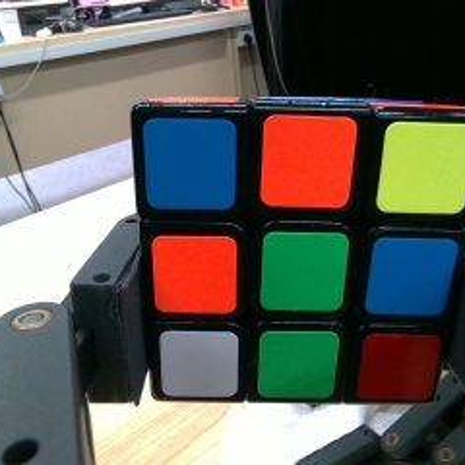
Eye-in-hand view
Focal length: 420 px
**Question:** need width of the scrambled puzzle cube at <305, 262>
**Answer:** 64 mm

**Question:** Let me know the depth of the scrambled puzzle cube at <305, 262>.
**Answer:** 84 mm

